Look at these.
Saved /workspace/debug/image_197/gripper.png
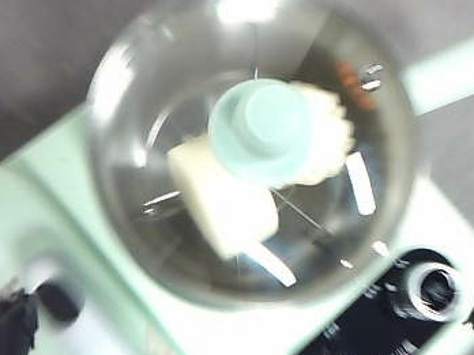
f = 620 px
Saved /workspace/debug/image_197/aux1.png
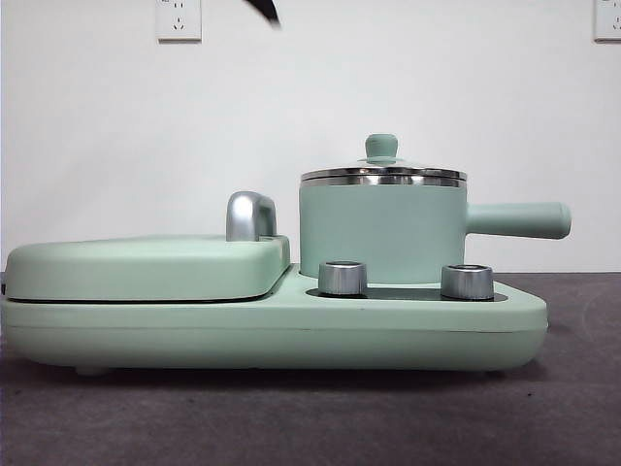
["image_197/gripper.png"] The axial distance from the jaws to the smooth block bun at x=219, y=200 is 160 mm.
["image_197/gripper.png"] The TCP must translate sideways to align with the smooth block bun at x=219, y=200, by 20 mm to the left.
